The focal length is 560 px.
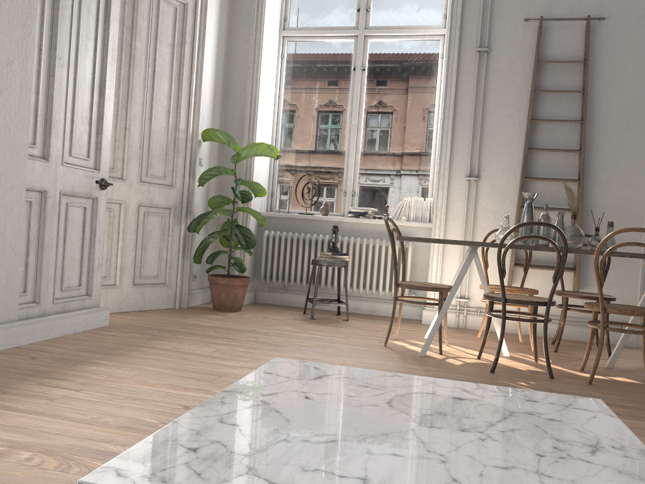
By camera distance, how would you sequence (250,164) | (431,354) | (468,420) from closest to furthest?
(468,420) < (431,354) < (250,164)

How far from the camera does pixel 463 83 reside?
5.09 m

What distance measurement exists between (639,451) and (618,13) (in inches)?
191

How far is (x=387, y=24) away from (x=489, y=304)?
3397 mm

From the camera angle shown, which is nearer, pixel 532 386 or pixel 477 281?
pixel 532 386

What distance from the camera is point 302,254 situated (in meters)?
5.59

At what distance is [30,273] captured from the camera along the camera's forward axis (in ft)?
10.7

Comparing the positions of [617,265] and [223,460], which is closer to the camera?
[223,460]

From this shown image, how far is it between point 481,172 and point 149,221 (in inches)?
116

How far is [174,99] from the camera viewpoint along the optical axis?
4822 mm

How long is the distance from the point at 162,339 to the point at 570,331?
11.3 feet

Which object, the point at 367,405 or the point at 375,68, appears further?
the point at 375,68

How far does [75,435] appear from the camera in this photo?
1.92m

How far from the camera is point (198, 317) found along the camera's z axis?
4.59 m

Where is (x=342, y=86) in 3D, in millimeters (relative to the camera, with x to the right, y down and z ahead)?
(215, -1680, 5862)

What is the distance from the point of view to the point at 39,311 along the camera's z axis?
335cm

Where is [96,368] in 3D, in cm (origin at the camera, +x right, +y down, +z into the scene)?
(-113, 61, 278)

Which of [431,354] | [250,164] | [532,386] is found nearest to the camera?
[532,386]

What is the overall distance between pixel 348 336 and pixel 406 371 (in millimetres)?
1050

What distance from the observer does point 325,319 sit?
16.4 ft

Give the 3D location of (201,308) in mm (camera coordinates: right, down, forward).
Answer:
(-1106, 562, 5097)

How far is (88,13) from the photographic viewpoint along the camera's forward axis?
359 cm

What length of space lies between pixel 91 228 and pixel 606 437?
3462mm
